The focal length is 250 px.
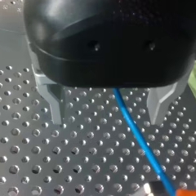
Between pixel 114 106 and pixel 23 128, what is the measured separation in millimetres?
119

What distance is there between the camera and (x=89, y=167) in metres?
0.250

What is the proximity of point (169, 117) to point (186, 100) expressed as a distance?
0.055 m

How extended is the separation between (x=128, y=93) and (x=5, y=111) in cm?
16.2

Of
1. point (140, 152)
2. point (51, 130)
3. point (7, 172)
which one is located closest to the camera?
point (7, 172)

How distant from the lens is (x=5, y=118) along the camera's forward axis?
0.252m

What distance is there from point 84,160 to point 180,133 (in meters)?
0.140

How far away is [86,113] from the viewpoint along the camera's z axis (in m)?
0.292

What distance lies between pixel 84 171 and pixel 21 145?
2.64 inches

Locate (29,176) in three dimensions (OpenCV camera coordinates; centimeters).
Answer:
(-6.2, 7.2, 22.3)

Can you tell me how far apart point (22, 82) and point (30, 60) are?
0.041 meters

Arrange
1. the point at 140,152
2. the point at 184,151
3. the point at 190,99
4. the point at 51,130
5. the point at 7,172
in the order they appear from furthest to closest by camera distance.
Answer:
the point at 190,99 > the point at 184,151 > the point at 140,152 > the point at 51,130 > the point at 7,172

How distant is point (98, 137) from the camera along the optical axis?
0.907 feet

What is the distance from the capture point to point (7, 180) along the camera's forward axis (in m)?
0.215

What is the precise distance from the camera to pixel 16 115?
0.859 ft

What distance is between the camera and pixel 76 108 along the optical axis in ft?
0.961

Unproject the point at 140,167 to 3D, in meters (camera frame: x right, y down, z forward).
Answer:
(0.047, 0.076, 0.271)

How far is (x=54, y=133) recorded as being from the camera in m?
0.263

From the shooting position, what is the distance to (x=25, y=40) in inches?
13.33

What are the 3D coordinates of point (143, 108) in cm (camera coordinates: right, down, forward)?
(6.0, 1.4, 33.2)

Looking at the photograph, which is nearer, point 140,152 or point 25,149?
point 25,149

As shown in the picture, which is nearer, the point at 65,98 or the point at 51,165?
the point at 51,165
